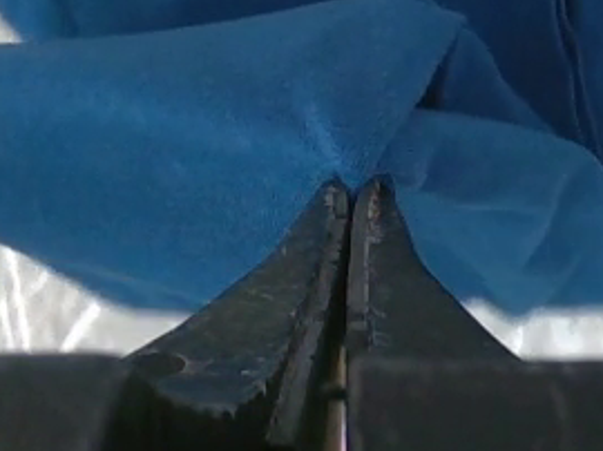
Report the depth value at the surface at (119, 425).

Around 37 mm.

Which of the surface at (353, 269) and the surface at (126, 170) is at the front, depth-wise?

The surface at (353, 269) is nearer.

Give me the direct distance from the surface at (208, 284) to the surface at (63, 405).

Best guess: 165 mm.

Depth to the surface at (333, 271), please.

Estimated at 106 mm.

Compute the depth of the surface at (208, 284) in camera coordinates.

Estimated at 199 mm.

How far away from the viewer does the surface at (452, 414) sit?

It's 33 mm away.

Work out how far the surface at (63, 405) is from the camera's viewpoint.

Looks like 35 mm.

